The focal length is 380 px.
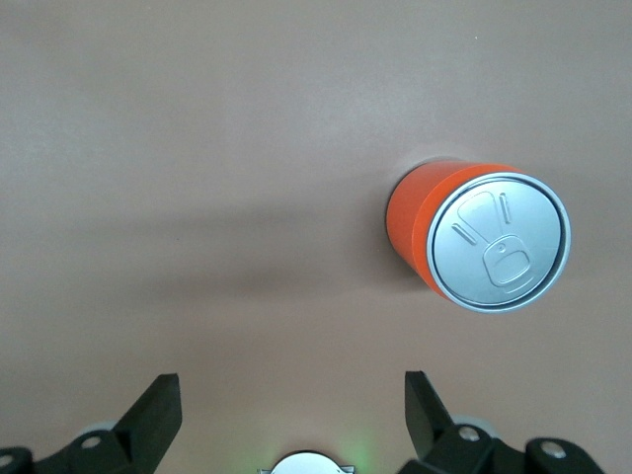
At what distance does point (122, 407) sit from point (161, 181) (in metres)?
0.43

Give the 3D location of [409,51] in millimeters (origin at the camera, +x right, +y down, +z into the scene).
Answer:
(137, -281, 571)

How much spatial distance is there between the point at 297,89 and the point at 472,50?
26.9 cm

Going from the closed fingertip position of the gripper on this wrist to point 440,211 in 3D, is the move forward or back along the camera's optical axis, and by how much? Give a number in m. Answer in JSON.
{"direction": "forward", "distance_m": 0.258}

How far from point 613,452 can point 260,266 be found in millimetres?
764

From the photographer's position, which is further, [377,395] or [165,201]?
[377,395]

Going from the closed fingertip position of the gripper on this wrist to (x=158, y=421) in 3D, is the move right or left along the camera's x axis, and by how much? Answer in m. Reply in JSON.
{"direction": "left", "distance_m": 0.046}

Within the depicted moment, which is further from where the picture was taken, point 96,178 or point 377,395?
point 377,395

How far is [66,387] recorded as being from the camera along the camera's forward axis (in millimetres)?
698

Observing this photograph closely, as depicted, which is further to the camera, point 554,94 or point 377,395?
point 377,395

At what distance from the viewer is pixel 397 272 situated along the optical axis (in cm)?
64.9

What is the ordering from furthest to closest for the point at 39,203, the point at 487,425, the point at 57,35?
the point at 487,425, the point at 39,203, the point at 57,35

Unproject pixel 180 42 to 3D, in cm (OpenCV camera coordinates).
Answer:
(-20.7, -29.2, 56.7)

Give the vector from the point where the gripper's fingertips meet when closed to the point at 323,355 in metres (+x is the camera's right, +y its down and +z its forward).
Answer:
(0.020, 0.151, 0.521)

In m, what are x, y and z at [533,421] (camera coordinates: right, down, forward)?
(0.407, 0.345, 0.715)

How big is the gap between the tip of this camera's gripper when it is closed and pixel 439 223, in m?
0.31

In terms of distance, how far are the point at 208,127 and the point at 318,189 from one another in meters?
0.20

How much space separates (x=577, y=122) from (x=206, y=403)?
79.2cm

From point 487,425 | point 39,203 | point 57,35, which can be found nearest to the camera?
point 57,35

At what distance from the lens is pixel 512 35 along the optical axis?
565 millimetres

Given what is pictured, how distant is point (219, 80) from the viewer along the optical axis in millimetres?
579

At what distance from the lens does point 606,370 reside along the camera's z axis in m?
0.69

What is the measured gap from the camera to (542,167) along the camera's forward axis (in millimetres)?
609

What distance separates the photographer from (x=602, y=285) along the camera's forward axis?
2.146 feet

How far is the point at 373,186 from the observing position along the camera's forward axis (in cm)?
61.7

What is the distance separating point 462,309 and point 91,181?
0.66 metres

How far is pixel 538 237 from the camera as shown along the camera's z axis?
42.7cm
